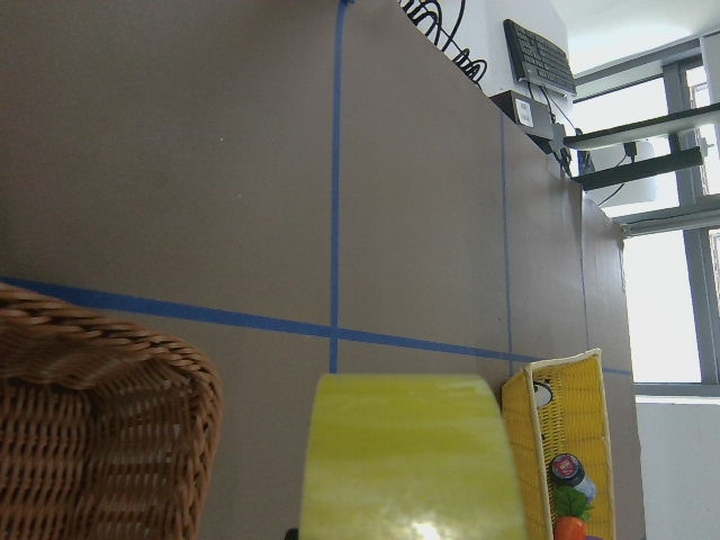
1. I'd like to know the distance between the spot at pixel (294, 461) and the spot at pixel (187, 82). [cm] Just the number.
29.8
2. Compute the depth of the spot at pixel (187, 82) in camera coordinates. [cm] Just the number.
37.6
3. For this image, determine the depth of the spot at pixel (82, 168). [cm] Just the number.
31.1
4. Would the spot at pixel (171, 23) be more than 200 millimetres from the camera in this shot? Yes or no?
yes
